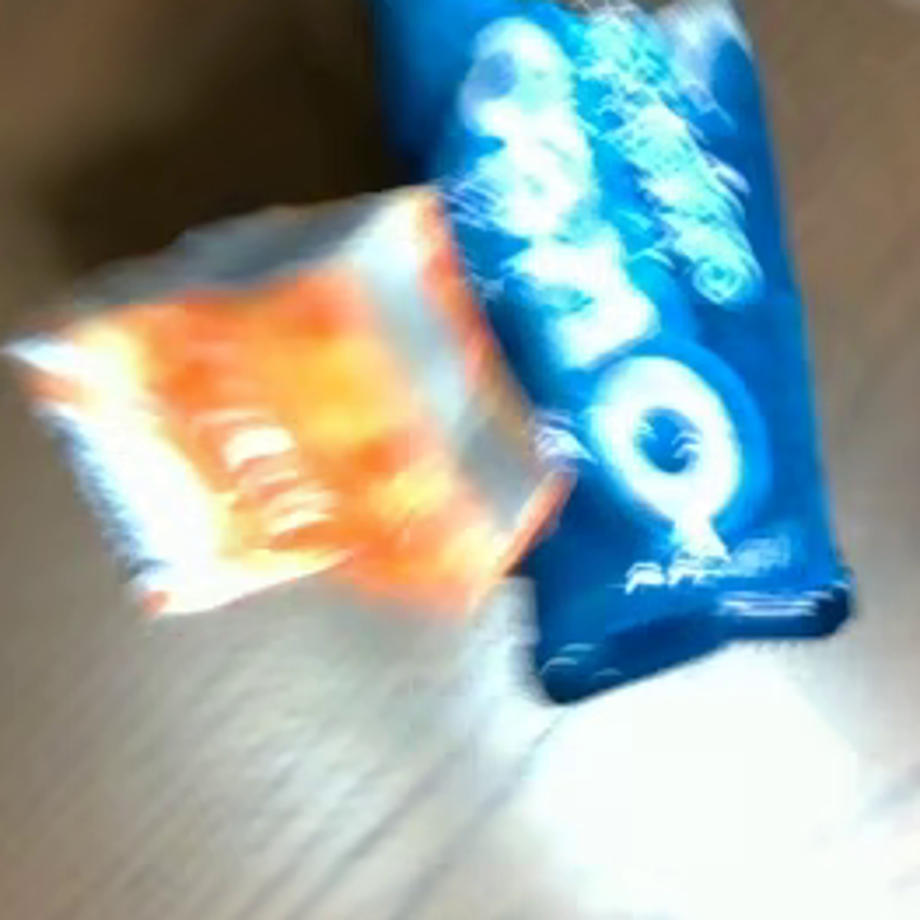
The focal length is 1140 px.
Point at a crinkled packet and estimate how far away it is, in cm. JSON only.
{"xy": [264, 379], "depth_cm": 17.2}
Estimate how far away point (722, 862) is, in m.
0.252
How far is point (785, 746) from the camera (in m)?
0.246
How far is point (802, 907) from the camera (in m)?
0.257
